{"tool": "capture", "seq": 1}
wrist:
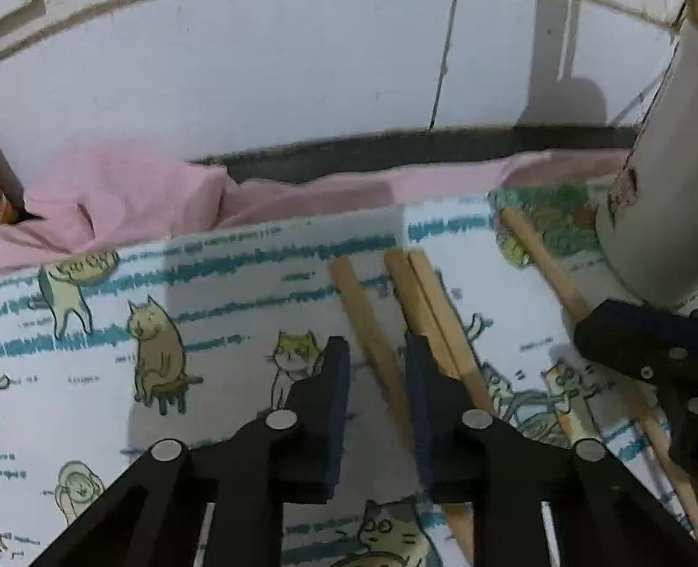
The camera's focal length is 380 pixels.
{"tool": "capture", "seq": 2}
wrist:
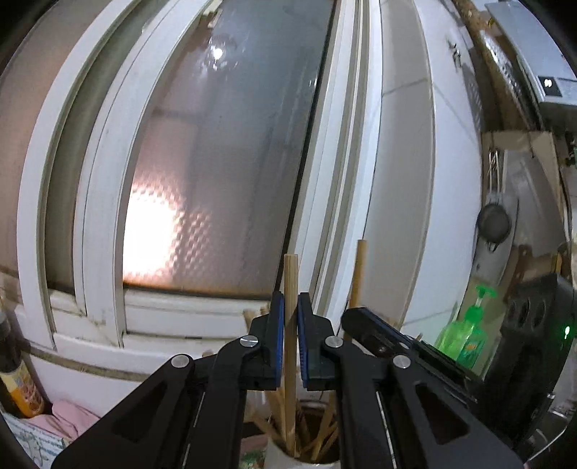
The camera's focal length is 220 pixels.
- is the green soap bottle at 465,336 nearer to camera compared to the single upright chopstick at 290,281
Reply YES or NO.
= NO
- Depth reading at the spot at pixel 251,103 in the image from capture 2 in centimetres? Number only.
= 28.1
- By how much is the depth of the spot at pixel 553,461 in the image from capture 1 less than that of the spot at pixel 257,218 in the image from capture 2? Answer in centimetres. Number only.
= 25.5
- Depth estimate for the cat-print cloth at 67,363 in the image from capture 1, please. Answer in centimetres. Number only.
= 11.9
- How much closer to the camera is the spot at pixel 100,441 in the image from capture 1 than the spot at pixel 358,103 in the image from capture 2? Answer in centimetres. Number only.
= 18.4
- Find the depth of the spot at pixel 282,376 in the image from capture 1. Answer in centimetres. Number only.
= 12.8
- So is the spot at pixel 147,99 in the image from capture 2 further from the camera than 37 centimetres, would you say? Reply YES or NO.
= NO
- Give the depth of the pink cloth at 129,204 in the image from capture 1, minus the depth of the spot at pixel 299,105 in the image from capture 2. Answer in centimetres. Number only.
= -17.9
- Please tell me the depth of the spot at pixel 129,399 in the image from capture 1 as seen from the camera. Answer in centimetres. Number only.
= 11.9
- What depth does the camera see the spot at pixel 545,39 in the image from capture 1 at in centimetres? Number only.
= 15.7
